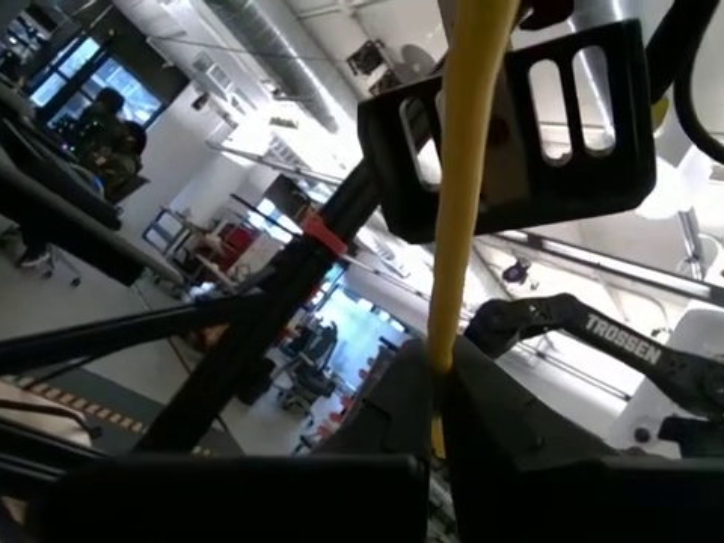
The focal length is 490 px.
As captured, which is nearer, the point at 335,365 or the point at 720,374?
the point at 720,374

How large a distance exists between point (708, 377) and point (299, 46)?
439.1 centimetres

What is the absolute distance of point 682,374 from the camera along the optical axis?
22.06 inches

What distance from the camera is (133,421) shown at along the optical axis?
8.291 feet

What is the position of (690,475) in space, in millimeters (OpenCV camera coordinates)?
(24, 15, 34)

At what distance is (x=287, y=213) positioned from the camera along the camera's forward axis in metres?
4.793

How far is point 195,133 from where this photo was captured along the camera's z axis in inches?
186.61

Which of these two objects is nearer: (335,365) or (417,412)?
(417,412)

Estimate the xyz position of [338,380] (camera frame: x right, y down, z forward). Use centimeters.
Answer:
(-20.7, 98.9, 443.3)

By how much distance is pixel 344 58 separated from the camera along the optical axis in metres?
4.258

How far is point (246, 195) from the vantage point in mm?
4867

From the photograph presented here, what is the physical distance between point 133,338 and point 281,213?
447.1cm

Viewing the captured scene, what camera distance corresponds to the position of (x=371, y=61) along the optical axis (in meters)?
3.955

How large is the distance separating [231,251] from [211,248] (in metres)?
0.189

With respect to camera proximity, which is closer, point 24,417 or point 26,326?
point 24,417

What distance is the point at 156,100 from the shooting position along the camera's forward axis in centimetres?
458.6

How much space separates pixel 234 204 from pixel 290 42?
62.09 inches

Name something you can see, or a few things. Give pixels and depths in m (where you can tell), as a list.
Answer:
- spool [506, 122]: 0.106 m
- yellow cord [462, 196]
